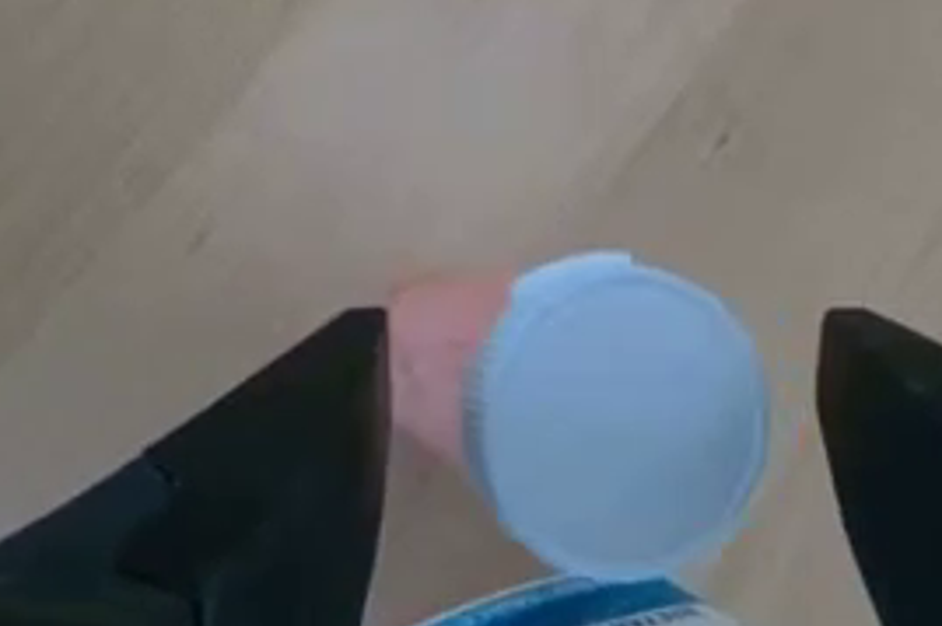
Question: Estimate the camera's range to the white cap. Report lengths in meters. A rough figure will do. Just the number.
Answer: 0.09

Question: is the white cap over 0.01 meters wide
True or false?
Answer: true

